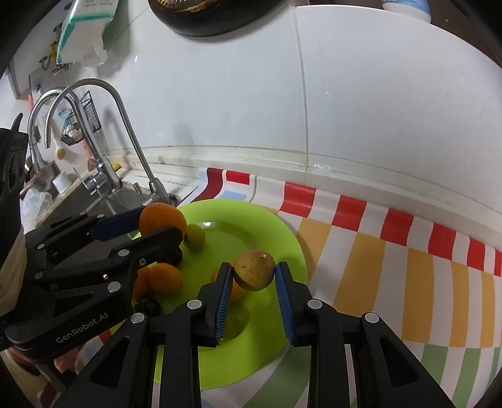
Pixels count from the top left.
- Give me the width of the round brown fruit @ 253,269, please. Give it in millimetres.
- 24 mm
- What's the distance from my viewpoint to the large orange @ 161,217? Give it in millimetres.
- 136 mm
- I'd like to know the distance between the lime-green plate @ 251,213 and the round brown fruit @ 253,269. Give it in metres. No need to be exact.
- 0.12 m
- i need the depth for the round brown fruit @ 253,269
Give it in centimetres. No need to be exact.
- 11 cm
